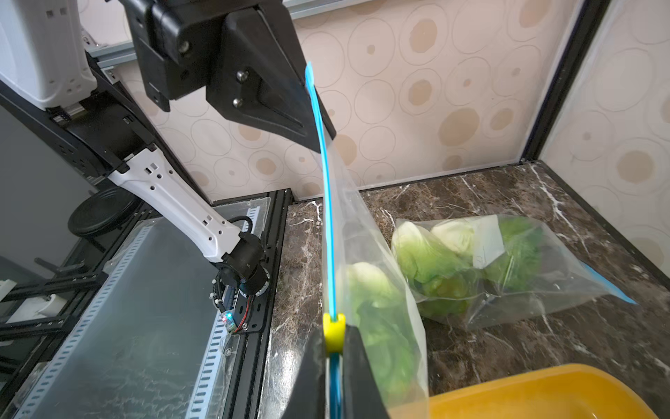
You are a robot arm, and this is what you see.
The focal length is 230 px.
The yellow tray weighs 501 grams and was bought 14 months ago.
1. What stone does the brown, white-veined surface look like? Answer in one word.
Marble
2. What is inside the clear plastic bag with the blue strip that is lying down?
Green leafy vegetables
3. Looking from the camera, how much further away is the spot at pixel (x=214, y=49) than the yellow slider seen at (x=334, y=330)?
It's 40 millimeters farther away.
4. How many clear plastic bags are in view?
There are two clear plastic bags in view.
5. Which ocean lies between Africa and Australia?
The Indian Ocean lies between Africa and Australia.
6. Estimate how far the yellow slider seen at (x=334, y=330) lies from the spot at pixel (x=106, y=157) in the physical scene.
They're about 377 millimeters apart.
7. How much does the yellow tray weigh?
The yellow tray weighs 501 grams.
8. What's the distance to the spot at pixel (x=565, y=124) from the camera position?
Roughly 583 millimeters from the viewpoint.
